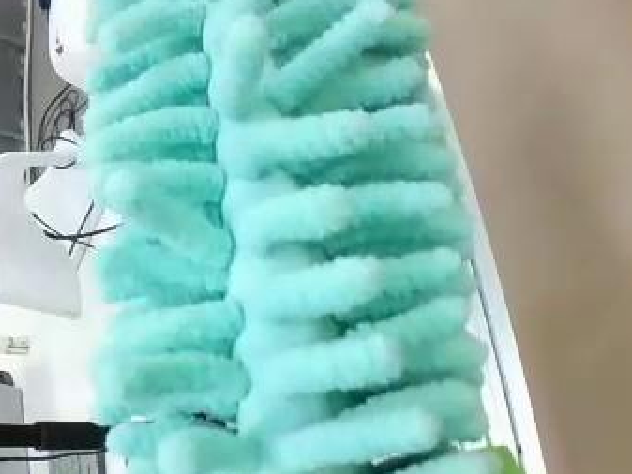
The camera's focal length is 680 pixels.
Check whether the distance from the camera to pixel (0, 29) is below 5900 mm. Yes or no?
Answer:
yes
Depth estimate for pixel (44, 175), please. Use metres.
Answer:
1.056 m
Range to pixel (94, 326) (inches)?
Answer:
35.2 in
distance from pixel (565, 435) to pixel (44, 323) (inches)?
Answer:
32.2 in
